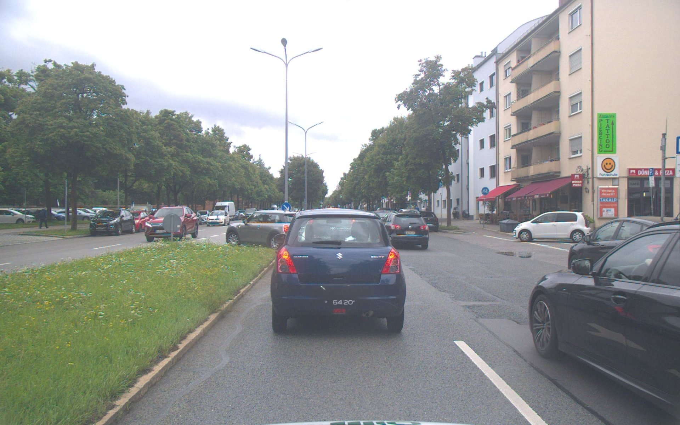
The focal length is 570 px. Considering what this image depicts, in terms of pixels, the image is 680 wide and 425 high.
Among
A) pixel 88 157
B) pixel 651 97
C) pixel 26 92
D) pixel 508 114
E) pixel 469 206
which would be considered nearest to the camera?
pixel 651 97

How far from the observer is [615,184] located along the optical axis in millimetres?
35648

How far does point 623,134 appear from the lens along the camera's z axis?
35723 mm

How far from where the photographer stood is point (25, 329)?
6.04m

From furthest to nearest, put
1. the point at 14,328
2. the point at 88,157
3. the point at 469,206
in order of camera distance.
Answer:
the point at 469,206 → the point at 88,157 → the point at 14,328

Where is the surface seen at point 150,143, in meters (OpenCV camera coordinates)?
(-15.98, -5.13, 46.88)

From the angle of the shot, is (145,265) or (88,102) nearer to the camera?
(145,265)

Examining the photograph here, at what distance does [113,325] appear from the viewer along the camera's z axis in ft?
20.3

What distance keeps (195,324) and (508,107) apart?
49205mm

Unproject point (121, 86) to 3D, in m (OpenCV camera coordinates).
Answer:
(-15.63, -8.15, 39.91)

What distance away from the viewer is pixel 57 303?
7.67m

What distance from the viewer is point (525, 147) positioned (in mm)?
49058

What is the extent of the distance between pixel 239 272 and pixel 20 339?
5.69m

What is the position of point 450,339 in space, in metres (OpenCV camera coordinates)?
(1.26, 1.50, 6.88)

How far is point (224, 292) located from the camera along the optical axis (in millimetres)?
8670

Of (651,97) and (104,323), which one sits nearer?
(104,323)

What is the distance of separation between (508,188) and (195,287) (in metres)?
43.6

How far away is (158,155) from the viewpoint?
1882 inches

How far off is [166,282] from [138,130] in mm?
34519

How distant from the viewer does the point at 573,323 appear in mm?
5497

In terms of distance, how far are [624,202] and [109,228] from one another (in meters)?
32.5

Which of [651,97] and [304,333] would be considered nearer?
[304,333]

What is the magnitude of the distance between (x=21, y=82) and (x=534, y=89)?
4263 centimetres
